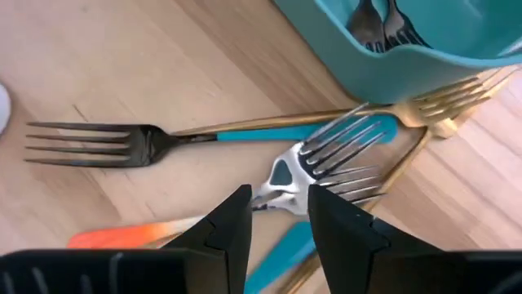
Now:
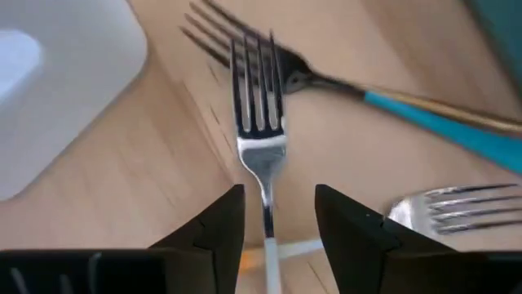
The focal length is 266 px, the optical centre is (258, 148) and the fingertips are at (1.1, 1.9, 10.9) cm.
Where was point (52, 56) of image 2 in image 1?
out of view
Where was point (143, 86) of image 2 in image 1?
[10, 135]
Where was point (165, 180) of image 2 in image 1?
[50, 218]
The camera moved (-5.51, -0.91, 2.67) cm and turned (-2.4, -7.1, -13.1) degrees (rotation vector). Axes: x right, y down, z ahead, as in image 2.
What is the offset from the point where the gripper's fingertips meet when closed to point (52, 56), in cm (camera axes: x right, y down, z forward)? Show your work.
Same point in image 1: out of view, so can't triangulate
Depth by eye ≈ 14.2 cm
Right of the camera ≈ -11.2 cm
Down from the camera ≈ -5.0 cm
Offset = (right, down, depth) − fingertips = (-11.2, -5.0, 14.2) − (1.1, 1.9, 10.9) = (-12.3, -6.9, 3.3) cm
If I closed now, would that point be between the fingertips? no
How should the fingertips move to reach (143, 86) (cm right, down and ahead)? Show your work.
Same point in image 1: (10, 135)
Lens distortion: small
Corrected for the turn = (10, 135) rotated by (2.4, 7.1, 13.1) degrees = (73, 78)
Disparity in x = 73 − 143 = -70 px
Pixels from centre = 73 − 258 = -185 px
Depth = (focal length × move right − pixels from centre × move ahead) ÷ disparity = (266 × (-5.51) − (-185) × 2.67) ÷ (-70) = (-1465.66 − (-493.95)) ÷ (-70) = -971.71 ÷ (-70) = 13.9 cm
Right of the camera = (x − centre x) × depth ÷ focal length = (143 − 258) × 13.9 ÷ 266 = -6.0 cm
Down from the camera = (y − centre y) × depth ÷ focal length = (86 − 148) × 13.9 ÷ 266 = -3.2 cm
Offset = (right, down, depth) − fingertips = (-6.0, -3.2, 13.9) − (1.1, 1.9, 10.9) = (-7.1, -5.1, 3.0) cm
If I closed now, would that point be between the fingertips? no
